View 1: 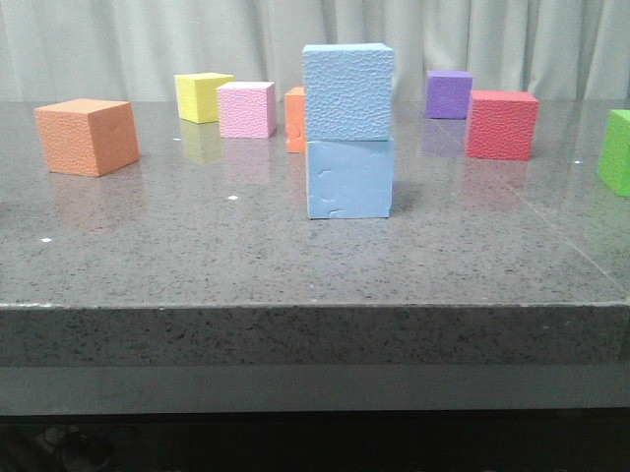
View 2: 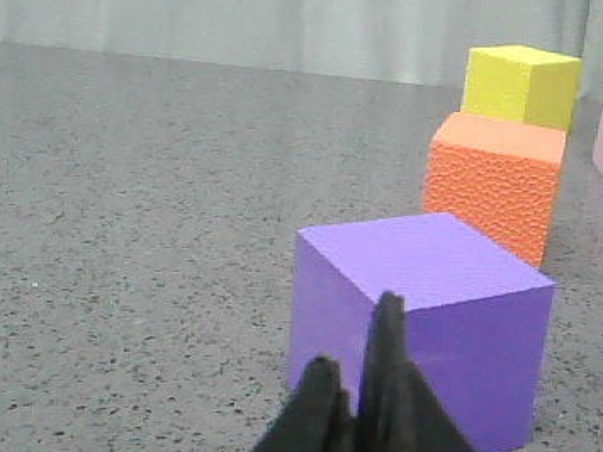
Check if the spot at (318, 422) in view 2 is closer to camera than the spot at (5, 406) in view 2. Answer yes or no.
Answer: yes
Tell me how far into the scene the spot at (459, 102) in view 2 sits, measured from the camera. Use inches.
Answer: 28
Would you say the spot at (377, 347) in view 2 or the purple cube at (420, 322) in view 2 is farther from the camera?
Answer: purple cube at (420, 322) in view 2
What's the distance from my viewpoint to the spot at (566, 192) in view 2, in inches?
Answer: 20
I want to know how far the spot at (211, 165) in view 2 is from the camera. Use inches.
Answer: 20
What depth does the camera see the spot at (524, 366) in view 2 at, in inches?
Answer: 10
